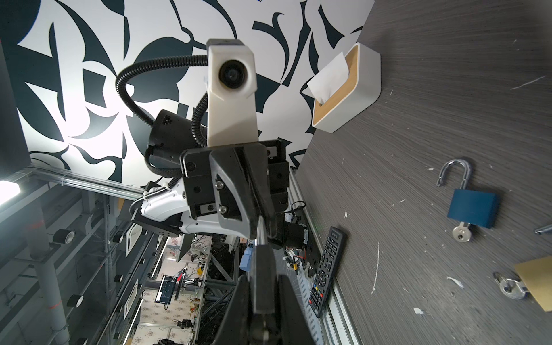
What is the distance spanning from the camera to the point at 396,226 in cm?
30.2

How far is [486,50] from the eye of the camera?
24.7cm

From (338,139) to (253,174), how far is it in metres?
0.438

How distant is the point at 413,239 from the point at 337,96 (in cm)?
32.2

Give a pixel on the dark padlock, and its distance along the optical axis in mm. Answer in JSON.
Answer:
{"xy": [262, 281], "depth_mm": 75}

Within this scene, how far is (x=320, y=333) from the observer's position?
1.284 feet

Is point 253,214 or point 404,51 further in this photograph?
point 404,51

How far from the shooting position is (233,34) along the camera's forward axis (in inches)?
22.55

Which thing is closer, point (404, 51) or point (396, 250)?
point (396, 250)

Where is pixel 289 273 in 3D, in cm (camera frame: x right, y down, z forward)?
(7.8, 27.6, 57.6)

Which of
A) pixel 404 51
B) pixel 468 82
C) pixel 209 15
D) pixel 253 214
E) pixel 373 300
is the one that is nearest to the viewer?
pixel 253 214

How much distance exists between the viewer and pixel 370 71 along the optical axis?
1.334 ft

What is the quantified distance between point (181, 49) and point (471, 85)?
2.150ft

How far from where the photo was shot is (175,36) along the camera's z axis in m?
0.561

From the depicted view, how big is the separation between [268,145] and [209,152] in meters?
0.064

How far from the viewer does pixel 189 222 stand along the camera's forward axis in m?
0.479

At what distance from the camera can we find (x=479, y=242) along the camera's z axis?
0.686 feet

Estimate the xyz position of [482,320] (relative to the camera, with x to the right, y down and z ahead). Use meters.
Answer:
(0.221, 0.137, 0.194)
